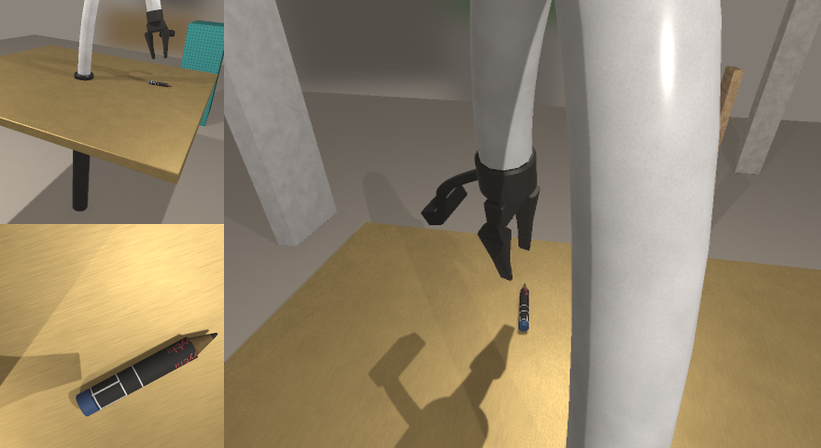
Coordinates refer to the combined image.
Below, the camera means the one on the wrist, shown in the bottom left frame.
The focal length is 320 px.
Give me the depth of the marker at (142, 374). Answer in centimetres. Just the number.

20.9

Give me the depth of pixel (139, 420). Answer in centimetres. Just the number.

23.8

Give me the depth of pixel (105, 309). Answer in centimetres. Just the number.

20.7

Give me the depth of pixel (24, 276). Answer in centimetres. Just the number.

19.3

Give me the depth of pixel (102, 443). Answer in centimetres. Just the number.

23.8

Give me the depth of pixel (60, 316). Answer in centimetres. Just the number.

20.3

